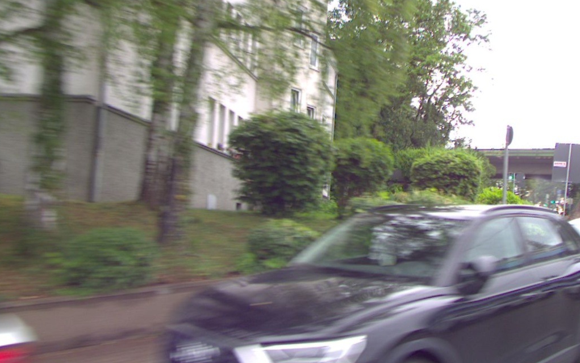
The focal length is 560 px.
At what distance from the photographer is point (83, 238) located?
19.4ft

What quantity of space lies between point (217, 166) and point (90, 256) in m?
11.0

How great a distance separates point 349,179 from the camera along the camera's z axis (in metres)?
11.8

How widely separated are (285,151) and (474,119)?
5336 cm

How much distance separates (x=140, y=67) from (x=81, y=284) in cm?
224

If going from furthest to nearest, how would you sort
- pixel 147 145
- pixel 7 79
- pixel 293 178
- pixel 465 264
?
pixel 293 178, pixel 147 145, pixel 7 79, pixel 465 264

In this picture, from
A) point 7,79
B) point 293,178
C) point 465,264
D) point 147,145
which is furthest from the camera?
point 293,178

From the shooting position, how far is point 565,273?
4342 mm

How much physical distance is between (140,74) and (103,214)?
114 inches

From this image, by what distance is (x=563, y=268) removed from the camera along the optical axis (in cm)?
446

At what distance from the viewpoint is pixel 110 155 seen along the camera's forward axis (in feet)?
36.8

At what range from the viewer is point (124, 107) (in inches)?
461

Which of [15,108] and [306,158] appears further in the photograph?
[306,158]

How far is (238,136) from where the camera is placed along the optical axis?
34.9 ft

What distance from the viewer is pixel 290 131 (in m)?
10.2

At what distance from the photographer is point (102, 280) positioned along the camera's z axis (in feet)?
18.9

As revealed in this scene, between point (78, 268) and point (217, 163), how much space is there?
10987 millimetres

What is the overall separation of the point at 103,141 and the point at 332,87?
539 centimetres

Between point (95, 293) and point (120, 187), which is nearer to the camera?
point (95, 293)

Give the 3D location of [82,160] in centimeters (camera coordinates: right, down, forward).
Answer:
(-373, -36, 1039)

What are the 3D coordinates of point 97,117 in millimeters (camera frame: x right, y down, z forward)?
(-3567, -1132, 10734)

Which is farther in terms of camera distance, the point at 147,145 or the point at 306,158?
the point at 306,158

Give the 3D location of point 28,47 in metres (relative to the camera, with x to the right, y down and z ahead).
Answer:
(-2.48, -1.22, 5.55)
